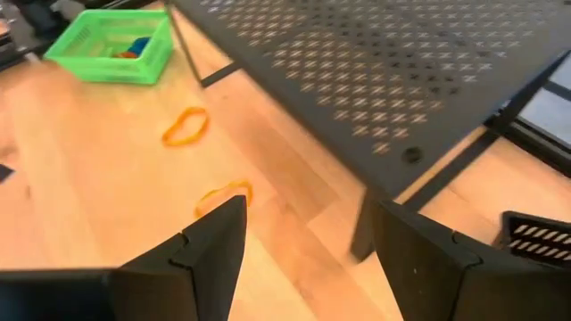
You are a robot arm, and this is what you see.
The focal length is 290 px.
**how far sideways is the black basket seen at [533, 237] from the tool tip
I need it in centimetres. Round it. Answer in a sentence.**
The left/right displacement of the black basket seen at [533, 237] relative to the tool tip is 20 cm to the right.

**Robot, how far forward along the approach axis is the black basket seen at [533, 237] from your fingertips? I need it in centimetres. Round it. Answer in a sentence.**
The black basket seen at [533, 237] lies ahead of the gripper tips, along the gripper axis, by 11 cm.

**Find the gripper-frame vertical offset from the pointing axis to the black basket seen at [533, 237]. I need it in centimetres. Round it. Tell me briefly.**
Move 9 cm down.

